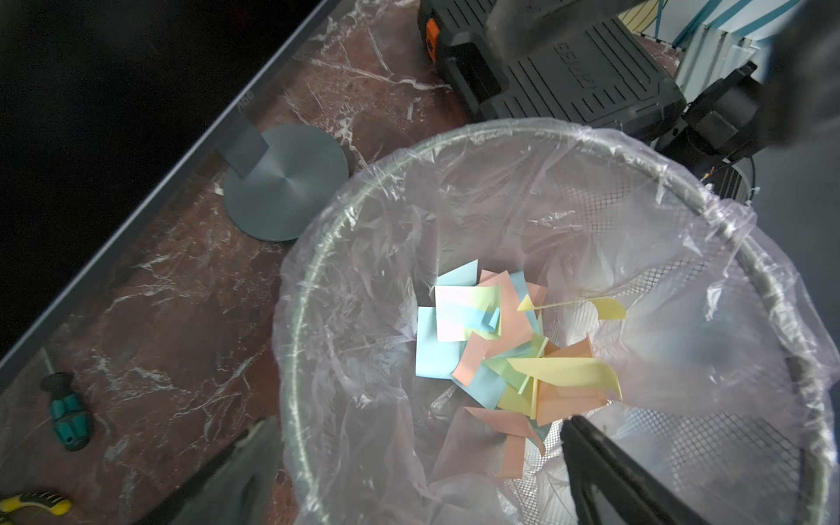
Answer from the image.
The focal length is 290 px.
The pink sticky note near x=505, y=421 within 15 cm of the fingers' ends? (yes/no)
No
If I wanted my jaws lined up with the blue sticky note near x=439, y=356, how far would I slide sideways (cm)? Leave out the unit. Positive means right.
+2
